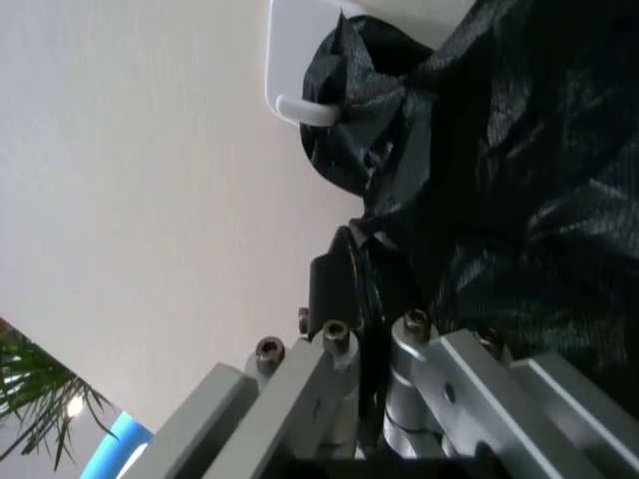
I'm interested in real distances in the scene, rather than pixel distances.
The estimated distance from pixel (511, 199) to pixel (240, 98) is 141 millimeters.
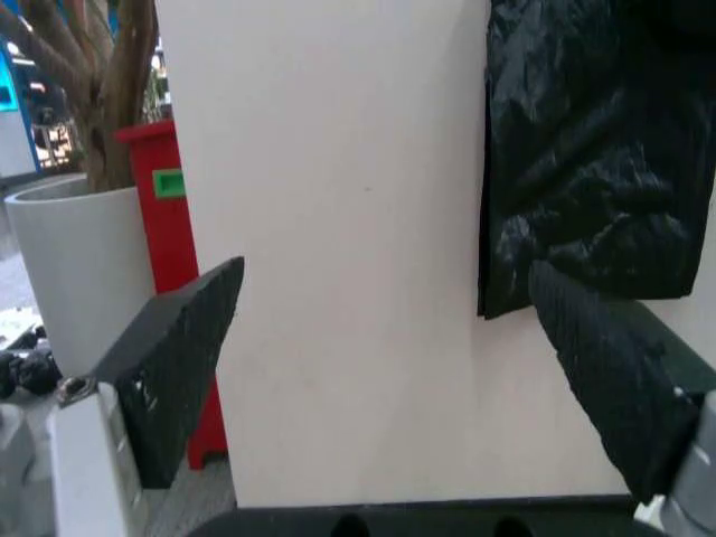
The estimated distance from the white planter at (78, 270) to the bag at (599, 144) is 935 millimeters.
